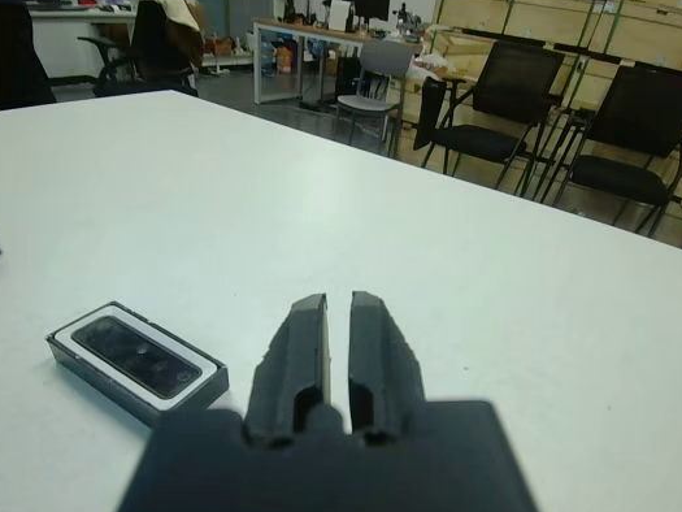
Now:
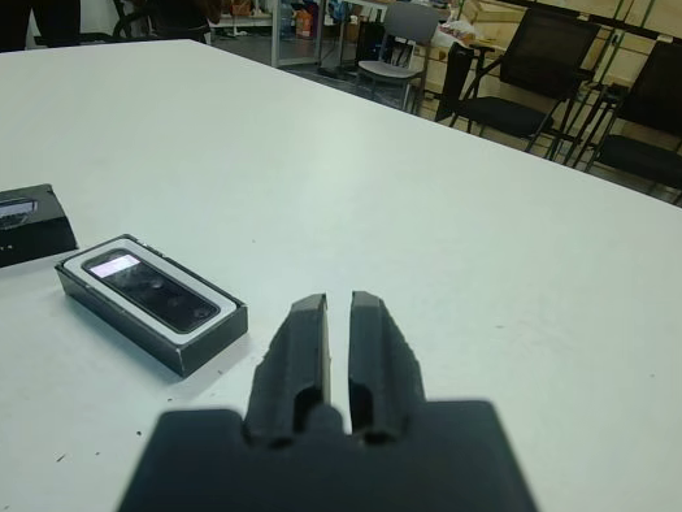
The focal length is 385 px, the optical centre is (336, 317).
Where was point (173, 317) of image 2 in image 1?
[157, 383]
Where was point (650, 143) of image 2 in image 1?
[620, 161]
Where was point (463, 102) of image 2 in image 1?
[439, 130]
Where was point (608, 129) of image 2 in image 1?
[579, 150]
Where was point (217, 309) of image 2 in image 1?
[199, 372]
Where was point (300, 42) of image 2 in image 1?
[282, 77]
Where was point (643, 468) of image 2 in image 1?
[601, 502]
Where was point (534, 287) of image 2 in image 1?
[499, 327]
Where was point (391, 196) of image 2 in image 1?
[365, 242]
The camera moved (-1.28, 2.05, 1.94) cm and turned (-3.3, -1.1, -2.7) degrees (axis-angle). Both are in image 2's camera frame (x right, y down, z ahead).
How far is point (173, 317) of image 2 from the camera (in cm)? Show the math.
In image 1: (157, 383)
Lens distortion: small
Corrected for the turn = (157, 383) rotated by (3.3, 1.1, 2.7) degrees = (165, 352)
Disparity in y = 352 - 317 = 35 px
Pixels from centre = 352 - 317 = 35 px
Depth = (focal length × move down - pixels from centre × move ahead) / disparity = (385 × 2.05 - 35 × 1.94) / 35 = (789.25 - 67.9) / 35 = 721.35 / 35 = 20.6 cm
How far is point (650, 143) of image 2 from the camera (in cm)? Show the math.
In image 1: (620, 161)
Lens distortion: small
Corrected for the turn = (620, 161) rotated by (3.3, 1.1, 2.7) degrees = (647, 146)
Disparity in x = 647 - 650 = -3 px, too small to triangulate
Depth by eye ≈ 202.2 cm
